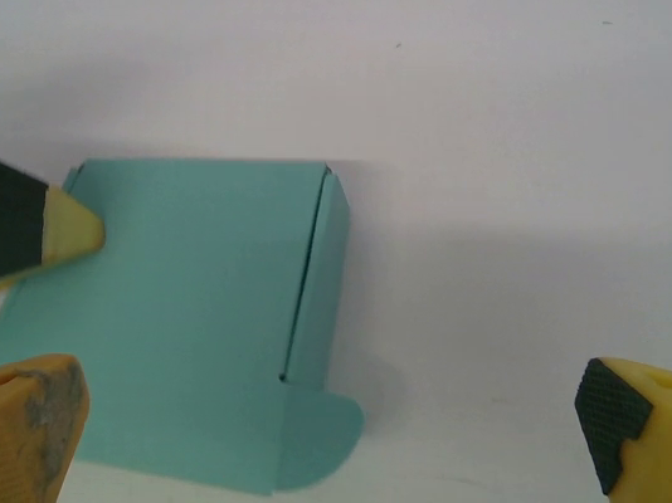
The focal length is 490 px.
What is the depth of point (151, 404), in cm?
20.4
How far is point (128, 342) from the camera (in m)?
0.220
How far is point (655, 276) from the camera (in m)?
0.225
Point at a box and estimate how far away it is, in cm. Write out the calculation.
Pixel: (175, 313)
Opposite edges: (141, 470), (149, 160)
Apparent span = sqrt((149 - 141)^2 + (470 - 160)^2) = 310 px
Real span: about 15.1 cm
Depth = focal length * real span / apparent span = 490 * 15.1 / 310 = 23.9 cm
